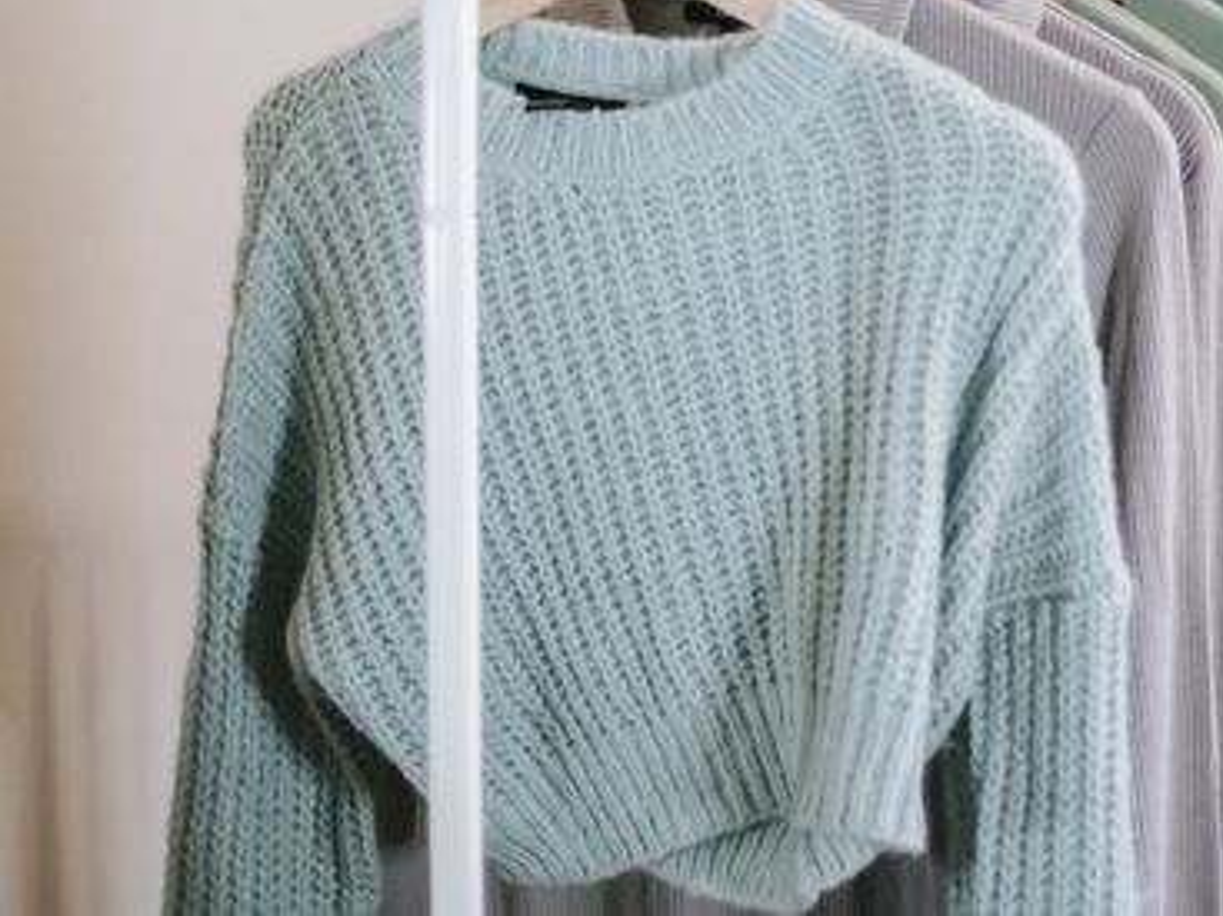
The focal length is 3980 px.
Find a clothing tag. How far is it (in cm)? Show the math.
Pixel: (568, 101)
Edges: (514, 88), (631, 108)
Apparent span = √((631 − 514)² + (108 − 88)²) = 119 px
Physical span ≈ 6.2 cm
Distance = focal length × physical span / apparent span = 3980 × 6.2 / 119 = 207.4 cm
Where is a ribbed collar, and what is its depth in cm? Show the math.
Pixel: (648, 78)
Edges: (401, 108), (844, 71)
Apparent span = √((844 − 401)² + (108 − 71)²) = 445 px
Physical span ≈ 21.5 cm
Distance = focal length × physical span / apparent span = 3980 × 21.5 / 445 = 192.3 cm
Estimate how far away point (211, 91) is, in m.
2.662
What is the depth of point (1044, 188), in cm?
189.5
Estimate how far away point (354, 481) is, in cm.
192.7
